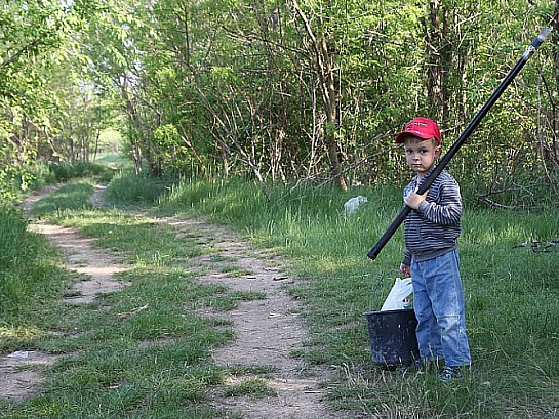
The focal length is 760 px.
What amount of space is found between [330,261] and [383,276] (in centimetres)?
111

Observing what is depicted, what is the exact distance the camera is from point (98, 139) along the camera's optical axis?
147 feet

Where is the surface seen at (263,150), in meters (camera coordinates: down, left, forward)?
(-1.17, 0.32, 14.92)

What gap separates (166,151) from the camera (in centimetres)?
1796

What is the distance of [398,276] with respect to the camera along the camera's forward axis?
710 centimetres

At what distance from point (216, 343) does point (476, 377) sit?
1979 millimetres

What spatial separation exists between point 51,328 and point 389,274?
313 centimetres

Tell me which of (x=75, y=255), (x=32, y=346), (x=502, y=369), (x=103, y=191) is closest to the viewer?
(x=502, y=369)

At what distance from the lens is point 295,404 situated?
4.06m

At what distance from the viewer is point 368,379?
170 inches

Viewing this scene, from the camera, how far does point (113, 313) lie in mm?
6324

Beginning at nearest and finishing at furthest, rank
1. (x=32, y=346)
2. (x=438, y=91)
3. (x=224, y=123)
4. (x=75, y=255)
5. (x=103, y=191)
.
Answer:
(x=32, y=346), (x=75, y=255), (x=438, y=91), (x=224, y=123), (x=103, y=191)

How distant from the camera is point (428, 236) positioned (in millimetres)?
4199

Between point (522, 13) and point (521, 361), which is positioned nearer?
point (521, 361)

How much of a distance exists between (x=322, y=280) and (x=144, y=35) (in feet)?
31.2

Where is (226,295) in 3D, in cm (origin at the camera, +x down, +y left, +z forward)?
(79, 49, 697)

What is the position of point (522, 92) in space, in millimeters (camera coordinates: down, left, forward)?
(-1707, -3549, 11178)

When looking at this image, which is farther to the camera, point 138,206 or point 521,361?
point 138,206

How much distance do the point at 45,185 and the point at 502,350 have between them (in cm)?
2554

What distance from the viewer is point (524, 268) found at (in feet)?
22.9

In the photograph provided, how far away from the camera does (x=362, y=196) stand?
12.1 m

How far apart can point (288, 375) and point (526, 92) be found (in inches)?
302

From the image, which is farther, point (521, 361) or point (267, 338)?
point (267, 338)
